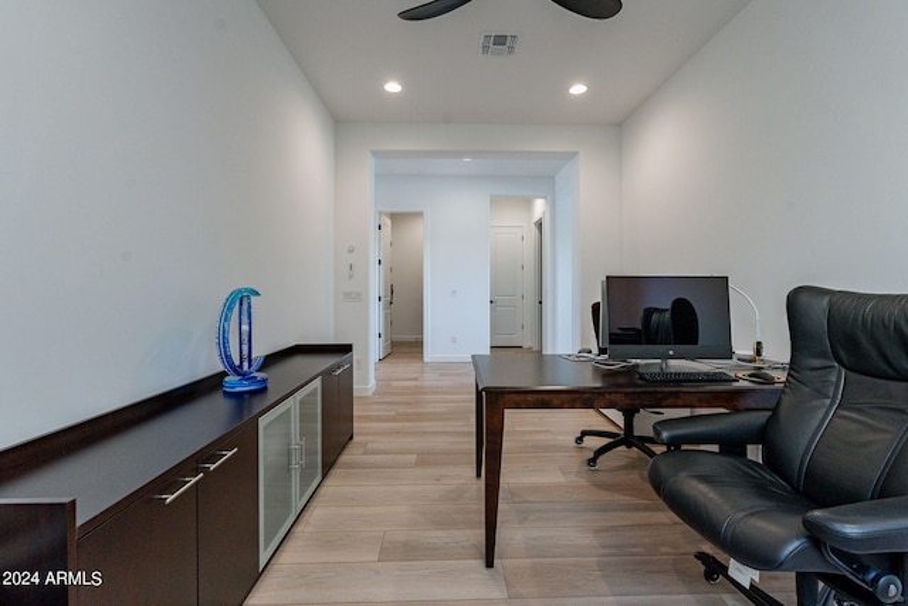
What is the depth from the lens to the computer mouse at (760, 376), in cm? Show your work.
Edges: (748, 373), (776, 382)
Real size across the view: about 13.1 cm
Size in pixels = sqrt((776 - 748)^2 + (382 - 373)^2) = 29 px
Focal length: about 390 px
Distance = focal length * real size / size in pixels = 390 * 13.1 / 29 = 176.2 cm
